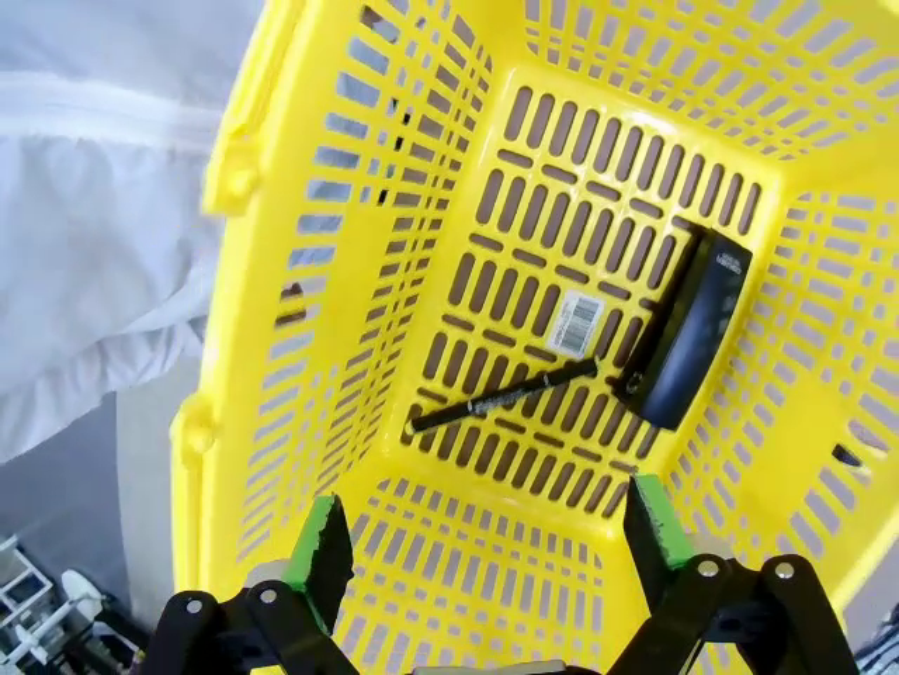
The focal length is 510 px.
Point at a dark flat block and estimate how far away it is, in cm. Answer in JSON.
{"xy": [688, 331], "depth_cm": 25.0}
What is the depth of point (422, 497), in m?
0.329
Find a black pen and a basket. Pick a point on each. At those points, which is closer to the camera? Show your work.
Black pen: pixel (504, 398), depth ≈ 31.6 cm
Basket: pixel (353, 281), depth ≈ 21.2 cm
Depths: 21.2 < 31.6
Answer: basket
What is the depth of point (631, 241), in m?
0.285
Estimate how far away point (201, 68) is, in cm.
23.9
